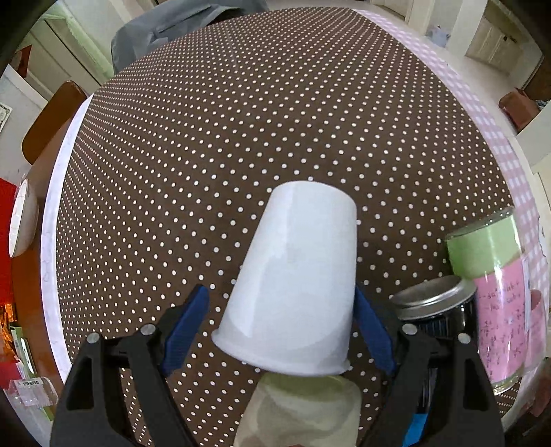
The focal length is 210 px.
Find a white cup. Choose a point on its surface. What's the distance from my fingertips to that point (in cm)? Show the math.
Where the fingertips would meet: pixel (276, 285), depth: about 13.1 cm
White cup: pixel (288, 315), depth: about 8.4 cm
Forward = object depth - fingertip depth = 8.4 - 13.1 = -4.7 cm
Right of the fingertips: about 0.5 cm
Down from the fingertips: about 0.1 cm
Distance = sqrt(forward^2 + right^2 + down^2) = sqrt((-4.7)^2 + 0.5^2 + 0.1^2) = 4.7 cm
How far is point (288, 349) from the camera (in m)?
0.078
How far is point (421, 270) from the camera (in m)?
0.135
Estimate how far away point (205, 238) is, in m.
0.160
